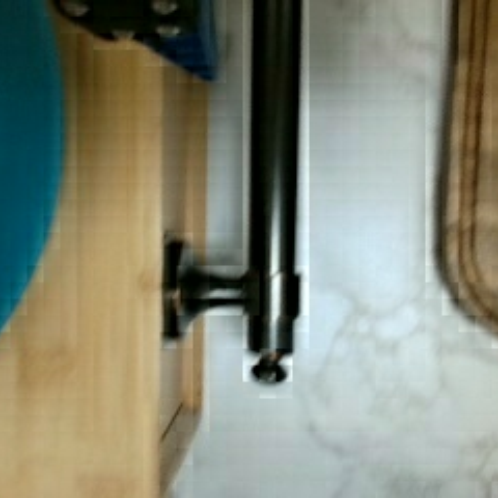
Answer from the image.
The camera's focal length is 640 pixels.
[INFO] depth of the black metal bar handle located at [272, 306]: 266 mm
